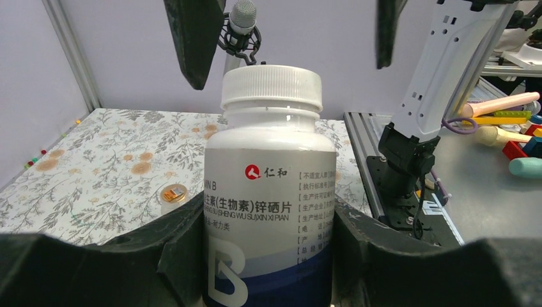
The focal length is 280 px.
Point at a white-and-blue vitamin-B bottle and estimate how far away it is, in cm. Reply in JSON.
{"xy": [268, 192], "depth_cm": 8.4}
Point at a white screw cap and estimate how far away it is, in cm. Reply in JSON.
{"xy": [271, 86], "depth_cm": 9.0}
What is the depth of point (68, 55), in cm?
70.1
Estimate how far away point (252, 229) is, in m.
0.085
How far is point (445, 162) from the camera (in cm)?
63.0
